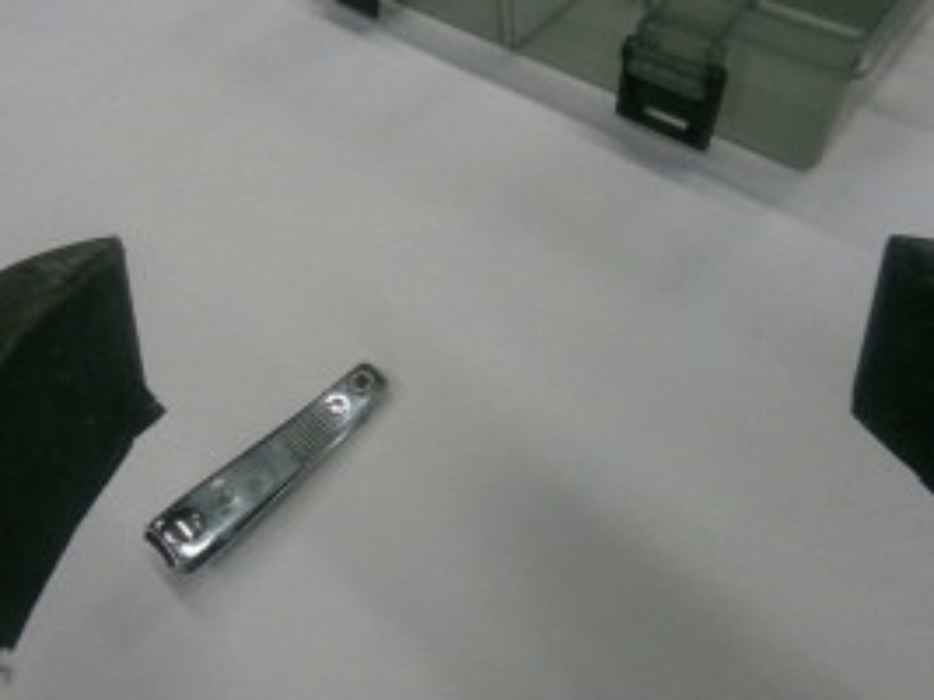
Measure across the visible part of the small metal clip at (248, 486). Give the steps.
Physical size: about 5.6 cm
Edges: (163, 555), (385, 378)
Size in the image = sqrt((385 - 163)^2 + (555 - 378)^2) = 284 px
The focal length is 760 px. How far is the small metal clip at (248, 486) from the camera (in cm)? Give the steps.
Distance from the camera = focal length * physical size / size in the image = 760 * 5.6 / 284 = 15.0 cm
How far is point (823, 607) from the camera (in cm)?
13.2
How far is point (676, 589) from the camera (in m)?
0.14
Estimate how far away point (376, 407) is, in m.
0.17
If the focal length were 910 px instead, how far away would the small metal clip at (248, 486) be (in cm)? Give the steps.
Distance from the camera = focal length * physical size / size in the image = 910 * 5.6 / 284 = 17.9 cm
